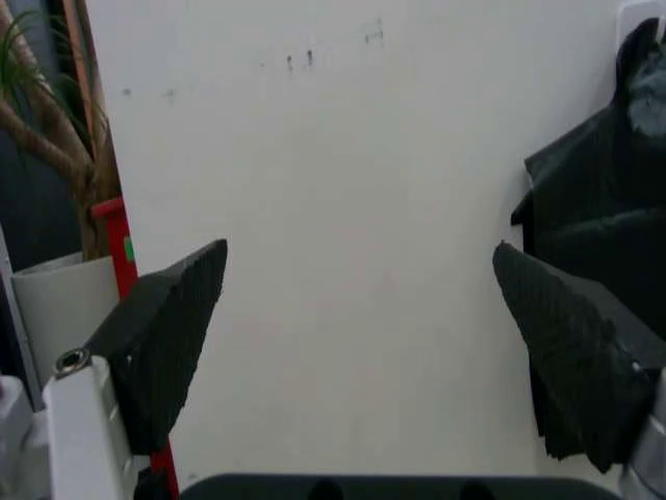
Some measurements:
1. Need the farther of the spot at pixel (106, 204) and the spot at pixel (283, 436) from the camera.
spot at pixel (106, 204)
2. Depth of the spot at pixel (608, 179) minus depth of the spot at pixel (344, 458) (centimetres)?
-13.8
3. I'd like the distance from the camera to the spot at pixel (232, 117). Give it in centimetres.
50.7
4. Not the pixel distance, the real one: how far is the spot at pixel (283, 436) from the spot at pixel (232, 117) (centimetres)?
39.5
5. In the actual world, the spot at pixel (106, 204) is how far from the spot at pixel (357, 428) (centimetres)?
60.1
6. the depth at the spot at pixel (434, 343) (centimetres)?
52.0
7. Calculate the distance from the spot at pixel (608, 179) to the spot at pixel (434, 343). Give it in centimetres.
27.4
